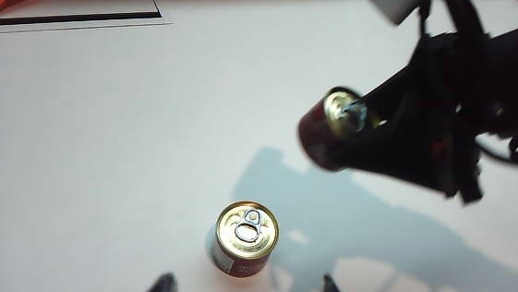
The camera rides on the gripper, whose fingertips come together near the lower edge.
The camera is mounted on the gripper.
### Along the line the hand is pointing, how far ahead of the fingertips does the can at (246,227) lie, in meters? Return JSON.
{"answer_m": 0.203}

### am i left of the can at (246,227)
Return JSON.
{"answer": false}

